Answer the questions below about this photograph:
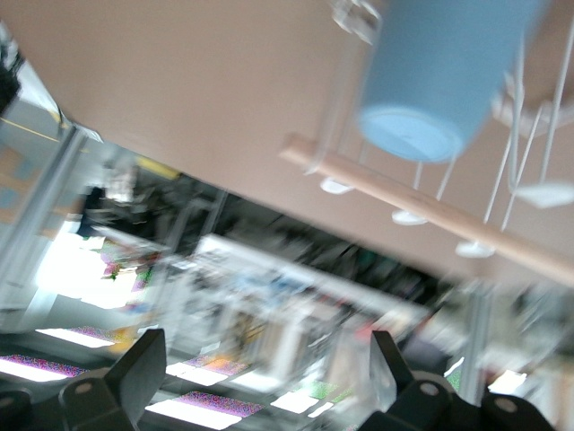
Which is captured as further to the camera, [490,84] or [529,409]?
[490,84]

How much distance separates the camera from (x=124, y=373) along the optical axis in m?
0.12

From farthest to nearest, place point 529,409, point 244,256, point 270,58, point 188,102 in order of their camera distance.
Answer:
1. point 244,256
2. point 188,102
3. point 270,58
4. point 529,409

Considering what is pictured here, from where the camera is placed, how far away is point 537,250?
21.9 cm

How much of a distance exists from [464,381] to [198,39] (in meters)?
1.06

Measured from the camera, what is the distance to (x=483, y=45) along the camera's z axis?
0.479 ft

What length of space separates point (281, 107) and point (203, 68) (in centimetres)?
10.9

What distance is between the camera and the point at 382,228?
2.548 ft

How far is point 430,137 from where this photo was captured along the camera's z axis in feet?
0.51

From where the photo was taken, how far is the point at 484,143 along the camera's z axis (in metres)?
0.40

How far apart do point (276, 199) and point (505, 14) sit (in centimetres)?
67.7

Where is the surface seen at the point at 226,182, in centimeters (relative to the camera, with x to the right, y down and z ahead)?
(-14.7, -8.5, 80.8)

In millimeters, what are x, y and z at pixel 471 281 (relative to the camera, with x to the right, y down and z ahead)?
(495, 169, 943)

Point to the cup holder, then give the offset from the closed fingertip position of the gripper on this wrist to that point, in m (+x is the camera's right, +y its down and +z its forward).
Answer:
(421,202), offset (0.087, -0.072, 0.037)

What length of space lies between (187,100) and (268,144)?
0.14 metres

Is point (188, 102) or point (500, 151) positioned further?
point (188, 102)

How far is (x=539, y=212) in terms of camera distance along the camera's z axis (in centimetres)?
50.6

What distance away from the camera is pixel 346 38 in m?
0.32
